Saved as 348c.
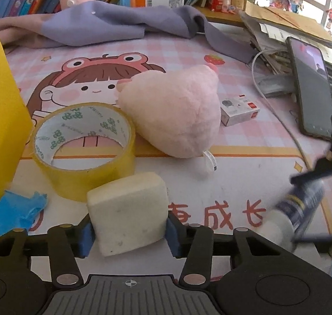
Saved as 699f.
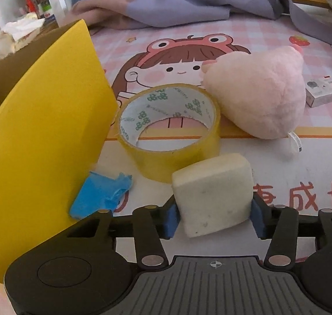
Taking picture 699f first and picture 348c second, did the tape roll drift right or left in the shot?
Left.

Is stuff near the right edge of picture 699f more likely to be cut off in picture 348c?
No.

